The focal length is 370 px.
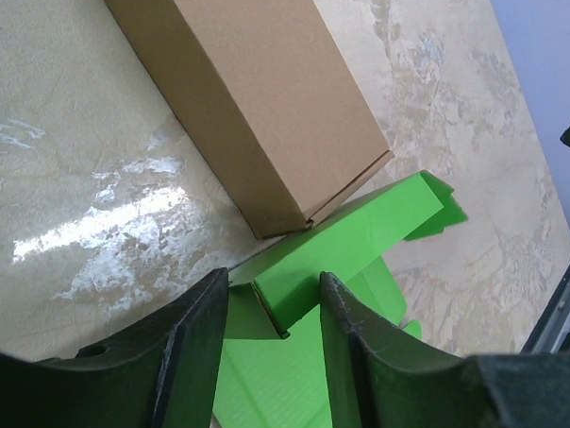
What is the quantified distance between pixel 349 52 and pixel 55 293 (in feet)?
0.911

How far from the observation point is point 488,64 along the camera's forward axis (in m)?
0.478

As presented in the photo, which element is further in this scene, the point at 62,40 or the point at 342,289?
the point at 62,40

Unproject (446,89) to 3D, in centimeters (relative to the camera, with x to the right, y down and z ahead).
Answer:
(17.9, -13.8, 40.1)

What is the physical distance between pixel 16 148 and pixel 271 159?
0.376 ft

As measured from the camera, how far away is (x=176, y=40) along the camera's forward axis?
177 millimetres

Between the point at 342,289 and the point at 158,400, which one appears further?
the point at 342,289

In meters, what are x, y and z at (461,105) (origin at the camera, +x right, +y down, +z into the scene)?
(0.203, -0.124, 0.416)

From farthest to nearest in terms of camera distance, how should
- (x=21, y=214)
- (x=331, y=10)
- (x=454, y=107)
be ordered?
1. (x=454, y=107)
2. (x=331, y=10)
3. (x=21, y=214)

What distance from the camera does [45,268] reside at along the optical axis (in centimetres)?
16.4

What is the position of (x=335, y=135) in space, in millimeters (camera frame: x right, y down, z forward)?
(29, -45, 210)

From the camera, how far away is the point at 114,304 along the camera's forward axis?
0.177 meters

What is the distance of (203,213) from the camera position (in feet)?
0.694

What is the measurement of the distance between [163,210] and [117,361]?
143mm

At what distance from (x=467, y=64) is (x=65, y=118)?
0.442 metres

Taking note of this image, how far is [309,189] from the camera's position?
0.191 meters

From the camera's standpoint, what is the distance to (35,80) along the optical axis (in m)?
0.175

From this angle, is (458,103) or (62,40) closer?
(62,40)

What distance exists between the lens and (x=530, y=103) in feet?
1.853

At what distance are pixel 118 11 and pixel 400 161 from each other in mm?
240

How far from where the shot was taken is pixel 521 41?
54.8 centimetres

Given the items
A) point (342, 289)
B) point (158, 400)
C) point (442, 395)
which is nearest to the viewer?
point (442, 395)

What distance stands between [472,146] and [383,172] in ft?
0.557
